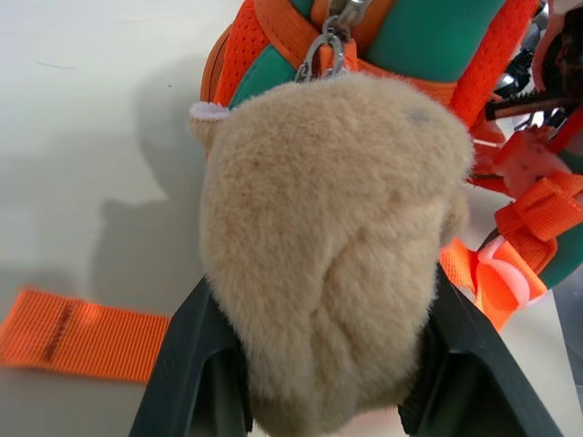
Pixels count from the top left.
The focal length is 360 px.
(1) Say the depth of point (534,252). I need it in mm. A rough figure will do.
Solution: 165 mm
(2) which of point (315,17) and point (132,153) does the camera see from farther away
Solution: Point (132,153)
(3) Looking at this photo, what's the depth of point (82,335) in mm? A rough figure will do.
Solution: 122 mm
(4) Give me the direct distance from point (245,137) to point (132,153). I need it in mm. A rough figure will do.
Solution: 138 mm
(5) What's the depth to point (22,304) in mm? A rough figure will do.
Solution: 120 mm
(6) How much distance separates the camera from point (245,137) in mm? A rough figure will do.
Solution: 64 mm
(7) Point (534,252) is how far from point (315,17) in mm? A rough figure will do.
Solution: 145 mm
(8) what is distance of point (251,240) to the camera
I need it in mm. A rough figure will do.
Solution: 61 mm
